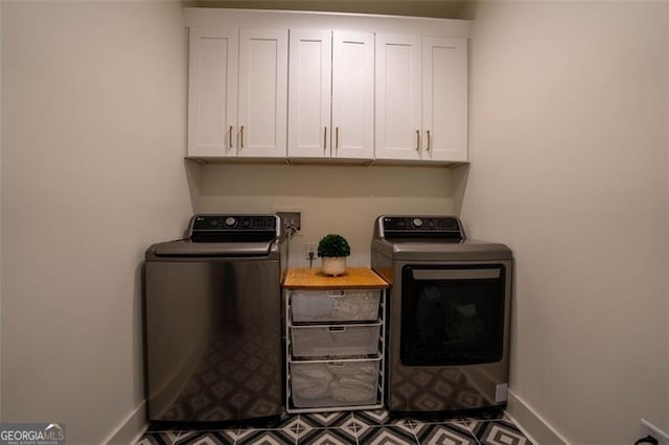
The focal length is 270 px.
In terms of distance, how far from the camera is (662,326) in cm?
80

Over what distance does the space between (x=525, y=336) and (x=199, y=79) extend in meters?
2.34

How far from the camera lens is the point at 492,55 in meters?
1.57

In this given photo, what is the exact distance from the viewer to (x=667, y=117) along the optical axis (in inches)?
30.9

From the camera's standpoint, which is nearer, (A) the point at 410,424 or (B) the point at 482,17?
(A) the point at 410,424

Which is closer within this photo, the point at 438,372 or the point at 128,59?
the point at 128,59

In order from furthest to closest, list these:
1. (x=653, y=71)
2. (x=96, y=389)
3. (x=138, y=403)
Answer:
1. (x=138, y=403)
2. (x=96, y=389)
3. (x=653, y=71)

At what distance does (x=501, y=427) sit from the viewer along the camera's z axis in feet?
4.41

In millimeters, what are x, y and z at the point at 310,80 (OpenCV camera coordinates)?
(-151, -907, 1712)

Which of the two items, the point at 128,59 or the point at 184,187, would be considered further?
the point at 184,187

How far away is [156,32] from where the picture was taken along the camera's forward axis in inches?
53.4

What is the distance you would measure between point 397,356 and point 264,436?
75cm

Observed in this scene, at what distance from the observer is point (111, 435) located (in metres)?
1.10

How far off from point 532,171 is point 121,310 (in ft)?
6.39

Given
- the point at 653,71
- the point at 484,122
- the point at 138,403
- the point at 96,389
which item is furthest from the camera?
the point at 484,122

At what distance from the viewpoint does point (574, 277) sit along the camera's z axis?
1062 millimetres

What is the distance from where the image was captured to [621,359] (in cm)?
91

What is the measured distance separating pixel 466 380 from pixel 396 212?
3.77 feet

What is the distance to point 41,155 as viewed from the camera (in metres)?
0.81

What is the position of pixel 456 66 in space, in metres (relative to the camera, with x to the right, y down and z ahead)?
(0.82, -1.05, 1.79)

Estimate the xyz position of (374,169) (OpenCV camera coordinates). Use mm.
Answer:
(311, -407, 2062)

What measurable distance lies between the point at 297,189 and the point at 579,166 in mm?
1575

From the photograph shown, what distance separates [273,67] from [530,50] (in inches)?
55.3
